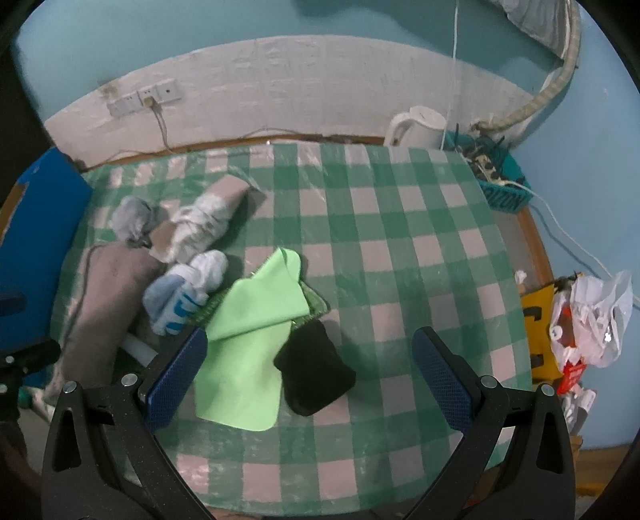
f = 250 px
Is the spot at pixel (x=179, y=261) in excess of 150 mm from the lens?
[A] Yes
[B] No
[A]
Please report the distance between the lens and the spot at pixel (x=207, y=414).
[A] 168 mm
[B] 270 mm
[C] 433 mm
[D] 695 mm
[A]
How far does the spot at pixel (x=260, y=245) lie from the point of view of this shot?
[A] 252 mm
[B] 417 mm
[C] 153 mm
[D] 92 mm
[A]
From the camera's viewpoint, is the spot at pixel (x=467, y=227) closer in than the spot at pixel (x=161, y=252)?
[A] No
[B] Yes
[A]
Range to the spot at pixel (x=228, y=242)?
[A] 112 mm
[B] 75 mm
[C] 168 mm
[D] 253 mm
[D]
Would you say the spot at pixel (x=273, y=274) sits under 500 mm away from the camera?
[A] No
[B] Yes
[B]
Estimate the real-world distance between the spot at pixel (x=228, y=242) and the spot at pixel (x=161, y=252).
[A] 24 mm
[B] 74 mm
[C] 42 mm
[B]
